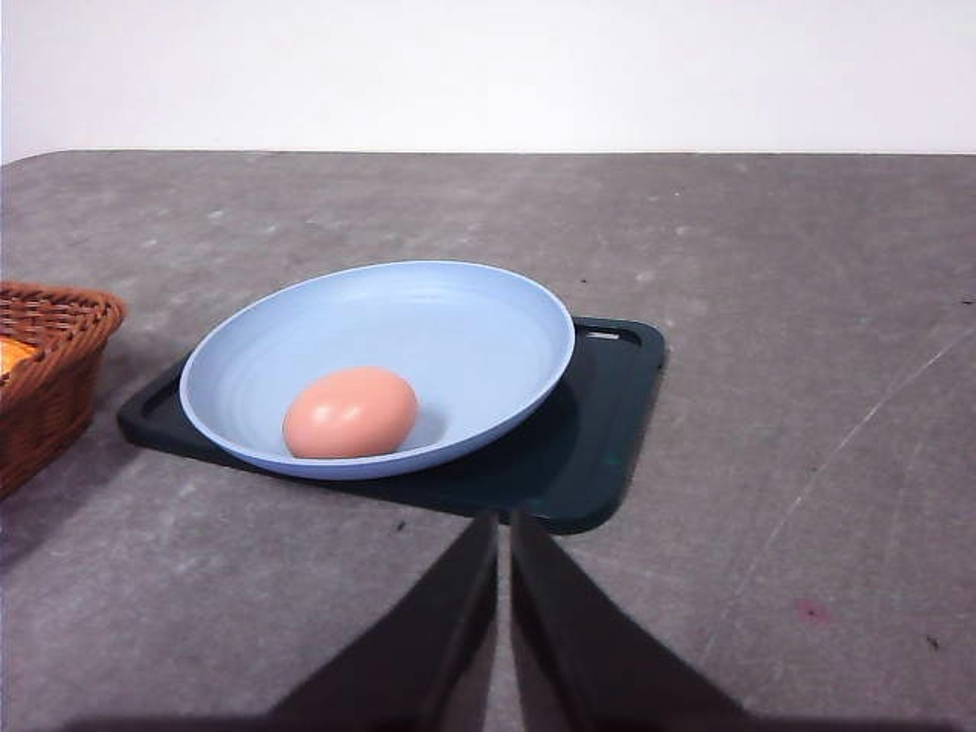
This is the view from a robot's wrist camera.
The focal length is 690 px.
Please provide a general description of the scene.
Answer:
A few items rest on a worn, greyish-brown surface in front of a pale wall. Near the centre, a light blue round dish sits partly over a dark rectangular tray. Two dark, tapered gripper fingers appear at the bottom of the view.
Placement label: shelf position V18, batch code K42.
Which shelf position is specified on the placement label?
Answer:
Shelf position V18.
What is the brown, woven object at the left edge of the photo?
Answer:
It is a wicker-style basket.
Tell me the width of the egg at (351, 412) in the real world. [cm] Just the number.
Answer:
5.5
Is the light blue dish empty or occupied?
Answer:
Occupied.
